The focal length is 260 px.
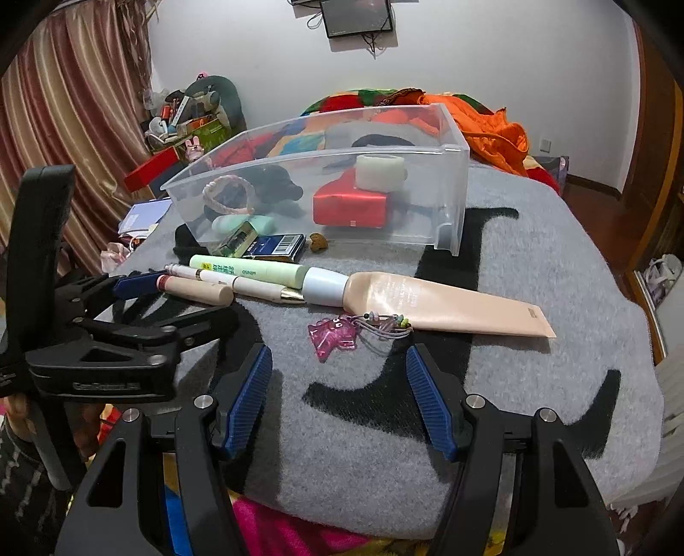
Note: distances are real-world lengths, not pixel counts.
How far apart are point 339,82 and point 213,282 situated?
1.776 metres

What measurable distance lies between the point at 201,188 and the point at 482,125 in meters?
0.555

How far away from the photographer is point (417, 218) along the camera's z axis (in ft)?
0.537

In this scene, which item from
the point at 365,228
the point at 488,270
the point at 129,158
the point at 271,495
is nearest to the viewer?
the point at 271,495

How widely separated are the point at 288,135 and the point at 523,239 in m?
0.282

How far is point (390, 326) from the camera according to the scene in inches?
5.21

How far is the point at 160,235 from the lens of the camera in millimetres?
283

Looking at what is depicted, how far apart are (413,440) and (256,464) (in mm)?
69

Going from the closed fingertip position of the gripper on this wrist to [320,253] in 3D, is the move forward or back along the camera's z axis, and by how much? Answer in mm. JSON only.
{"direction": "forward", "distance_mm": 64}

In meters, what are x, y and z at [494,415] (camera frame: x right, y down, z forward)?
(0.047, 0.039, 0.061)

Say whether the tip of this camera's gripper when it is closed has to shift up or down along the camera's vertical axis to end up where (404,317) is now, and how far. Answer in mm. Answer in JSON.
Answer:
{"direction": "up", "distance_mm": 19}

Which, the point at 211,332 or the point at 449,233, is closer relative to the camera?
the point at 211,332

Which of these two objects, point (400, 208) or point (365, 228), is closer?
point (400, 208)

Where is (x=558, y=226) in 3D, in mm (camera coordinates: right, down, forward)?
(195, -51, 167)

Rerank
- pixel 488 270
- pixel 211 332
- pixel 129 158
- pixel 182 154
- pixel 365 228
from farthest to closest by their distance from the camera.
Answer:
pixel 129 158
pixel 182 154
pixel 365 228
pixel 488 270
pixel 211 332

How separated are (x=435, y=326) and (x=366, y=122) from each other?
23.9cm

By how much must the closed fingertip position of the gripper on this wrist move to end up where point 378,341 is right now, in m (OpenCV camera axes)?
(0.020, -0.007, 0.002)

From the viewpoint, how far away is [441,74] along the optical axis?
1.157 metres

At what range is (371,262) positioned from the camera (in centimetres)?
17.6

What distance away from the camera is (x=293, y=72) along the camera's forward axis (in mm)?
1337

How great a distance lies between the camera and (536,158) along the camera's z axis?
1.174m

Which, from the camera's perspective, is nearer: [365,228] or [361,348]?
[361,348]

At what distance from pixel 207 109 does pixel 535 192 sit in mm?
2034

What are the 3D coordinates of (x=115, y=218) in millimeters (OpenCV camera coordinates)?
(-1555, -462, 1328)

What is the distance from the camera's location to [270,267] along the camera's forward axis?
6.66 inches

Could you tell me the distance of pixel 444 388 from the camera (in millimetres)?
78

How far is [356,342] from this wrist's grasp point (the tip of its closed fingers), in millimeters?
12
